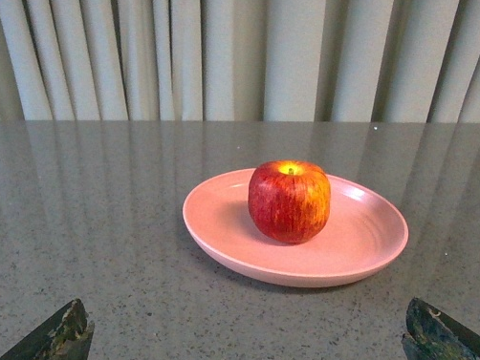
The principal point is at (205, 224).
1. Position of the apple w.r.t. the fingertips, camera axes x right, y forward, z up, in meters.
(0.056, 0.193, 0.047)
